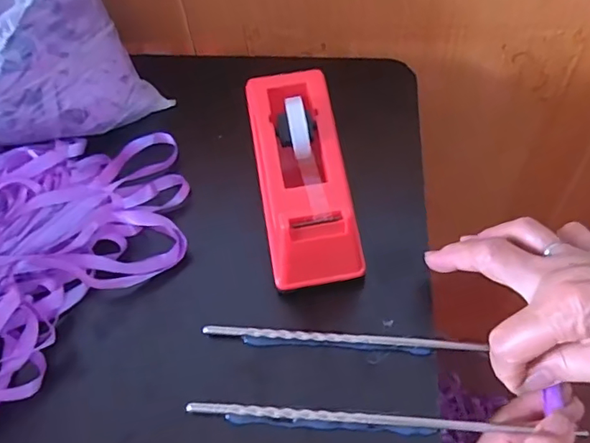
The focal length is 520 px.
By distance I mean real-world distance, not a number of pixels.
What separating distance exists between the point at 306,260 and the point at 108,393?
0.142m

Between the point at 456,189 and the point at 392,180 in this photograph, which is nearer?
the point at 392,180

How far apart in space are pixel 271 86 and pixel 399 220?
0.449ft

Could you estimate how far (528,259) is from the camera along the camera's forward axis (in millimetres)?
282

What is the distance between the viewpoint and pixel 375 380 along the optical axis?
0.310 metres

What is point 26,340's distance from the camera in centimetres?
33.3

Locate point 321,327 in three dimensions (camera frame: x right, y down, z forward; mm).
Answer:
(17, 67, 330)

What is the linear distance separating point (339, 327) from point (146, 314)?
13.0 centimetres

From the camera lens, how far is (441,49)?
52.7 centimetres

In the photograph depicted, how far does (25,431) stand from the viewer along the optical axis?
1.015 feet

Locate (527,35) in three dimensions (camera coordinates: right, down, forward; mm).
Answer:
(229, -183, 501)

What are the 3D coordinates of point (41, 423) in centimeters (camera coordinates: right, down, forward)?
(-14.8, 11.8, 31.1)

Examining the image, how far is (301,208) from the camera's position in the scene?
0.311 metres

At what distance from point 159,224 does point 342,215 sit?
0.143m

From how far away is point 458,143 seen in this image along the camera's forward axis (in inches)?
27.41

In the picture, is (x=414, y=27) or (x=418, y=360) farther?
(x=414, y=27)

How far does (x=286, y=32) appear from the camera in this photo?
52.8 cm

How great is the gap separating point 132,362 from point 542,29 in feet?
1.537

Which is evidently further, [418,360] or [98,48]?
[98,48]

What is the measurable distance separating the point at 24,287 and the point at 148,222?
0.089 m

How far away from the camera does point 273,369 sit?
1.044ft

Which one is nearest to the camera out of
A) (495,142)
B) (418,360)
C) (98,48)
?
(418,360)

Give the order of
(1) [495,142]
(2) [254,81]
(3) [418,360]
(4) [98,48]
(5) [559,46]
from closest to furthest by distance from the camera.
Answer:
(3) [418,360] → (2) [254,81] → (4) [98,48] → (5) [559,46] → (1) [495,142]
